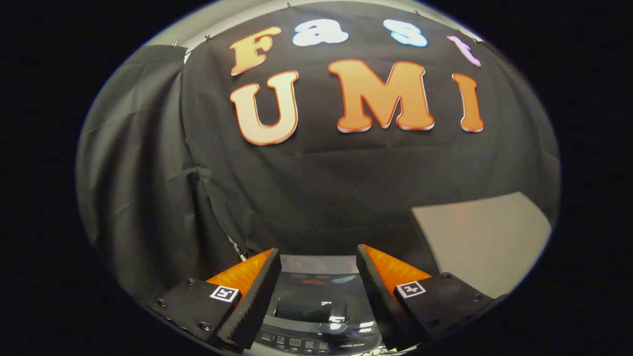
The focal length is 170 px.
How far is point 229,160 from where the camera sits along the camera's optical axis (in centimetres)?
72.3

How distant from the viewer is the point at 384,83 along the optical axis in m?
0.463

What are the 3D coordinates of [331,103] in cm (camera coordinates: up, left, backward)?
(31.2, -5.5, -54.0)

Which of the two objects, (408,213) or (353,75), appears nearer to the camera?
(353,75)

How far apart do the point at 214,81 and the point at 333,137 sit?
73.0 centimetres

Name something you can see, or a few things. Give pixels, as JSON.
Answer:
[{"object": "closed washing machine lid", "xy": [313, 300]}]

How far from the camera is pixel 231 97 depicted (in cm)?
60.8

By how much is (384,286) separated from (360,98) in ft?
1.982

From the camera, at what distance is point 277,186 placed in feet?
2.324

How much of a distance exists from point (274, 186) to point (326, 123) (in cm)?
37.6

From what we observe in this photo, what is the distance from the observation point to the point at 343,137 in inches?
22.69

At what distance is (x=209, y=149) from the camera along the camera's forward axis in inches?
26.79

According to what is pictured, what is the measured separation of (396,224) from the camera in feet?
2.096

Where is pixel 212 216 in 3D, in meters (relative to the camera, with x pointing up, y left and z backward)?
(-0.223, 0.530, -0.696)

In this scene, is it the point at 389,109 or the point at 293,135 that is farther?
the point at 293,135

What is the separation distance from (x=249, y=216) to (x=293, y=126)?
0.563m

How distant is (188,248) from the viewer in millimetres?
526
